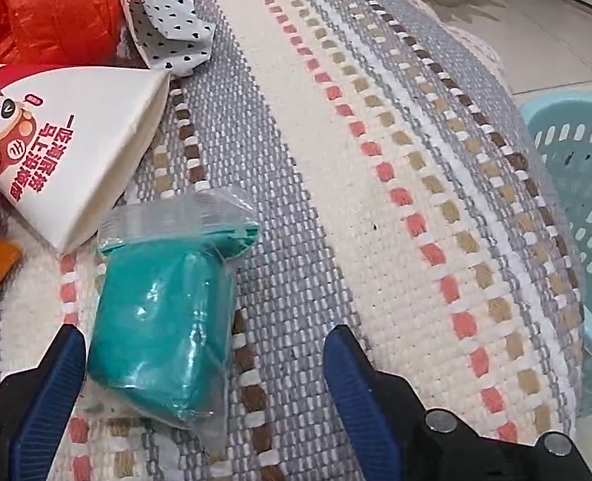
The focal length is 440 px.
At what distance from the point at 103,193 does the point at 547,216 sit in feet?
0.552

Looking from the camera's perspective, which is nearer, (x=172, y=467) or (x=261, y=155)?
(x=172, y=467)

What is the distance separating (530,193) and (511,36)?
184.8 centimetres

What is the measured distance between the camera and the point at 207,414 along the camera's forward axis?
0.107 meters

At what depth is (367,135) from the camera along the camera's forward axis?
0.564 feet

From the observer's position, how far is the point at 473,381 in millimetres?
119

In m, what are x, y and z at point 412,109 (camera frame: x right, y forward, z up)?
(0.052, 0.177, 0.055)

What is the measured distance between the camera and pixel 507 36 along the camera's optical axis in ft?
5.095

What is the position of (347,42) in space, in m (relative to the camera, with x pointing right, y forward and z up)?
(0.030, 0.207, 0.101)

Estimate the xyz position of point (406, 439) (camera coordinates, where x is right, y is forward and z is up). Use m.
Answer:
(0.023, 0.076, -0.038)

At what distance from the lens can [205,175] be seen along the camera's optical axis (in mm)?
165

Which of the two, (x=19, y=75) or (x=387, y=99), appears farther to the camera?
(x=387, y=99)

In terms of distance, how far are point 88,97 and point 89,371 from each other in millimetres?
107

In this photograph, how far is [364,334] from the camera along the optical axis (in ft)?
0.426

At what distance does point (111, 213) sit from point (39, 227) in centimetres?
2.8

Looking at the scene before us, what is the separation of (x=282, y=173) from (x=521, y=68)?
1670 millimetres

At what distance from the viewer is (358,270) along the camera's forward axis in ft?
0.461

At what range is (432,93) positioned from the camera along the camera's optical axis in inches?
7.16

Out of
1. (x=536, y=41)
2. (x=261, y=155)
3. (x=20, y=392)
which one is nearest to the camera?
(x=20, y=392)

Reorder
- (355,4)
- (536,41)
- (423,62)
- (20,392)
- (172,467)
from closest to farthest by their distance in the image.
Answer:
(20,392), (172,467), (423,62), (355,4), (536,41)

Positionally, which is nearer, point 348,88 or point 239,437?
point 239,437

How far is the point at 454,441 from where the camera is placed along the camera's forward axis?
0.239 feet

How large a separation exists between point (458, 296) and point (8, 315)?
0.518 feet
